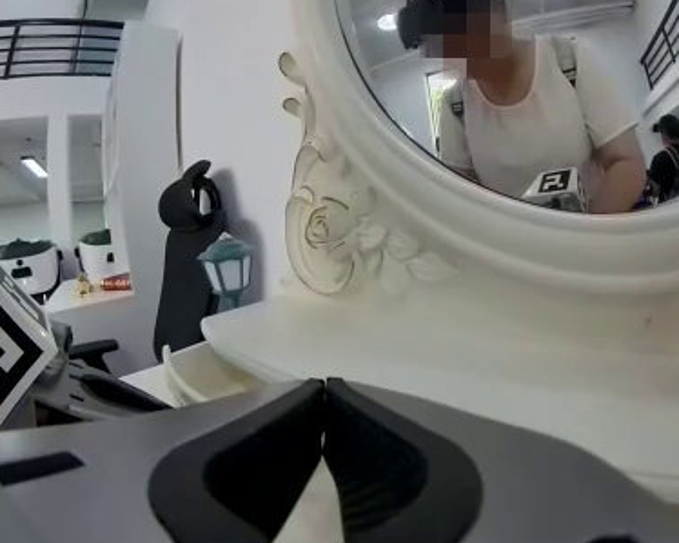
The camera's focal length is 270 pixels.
For my depth test, please say which of point x=108, y=71 and point x=285, y=53 is the farther object.
A: point x=108, y=71
B: point x=285, y=53
Answer: A
Which is nearer to the camera, would you say: point x=224, y=278 or point x=411, y=197?
A: point x=224, y=278
B: point x=411, y=197
Answer: B
How far away does point x=227, y=313 sit from the point where this was shot?
A: 16.8 centimetres
B: 33.3 centimetres
Answer: B
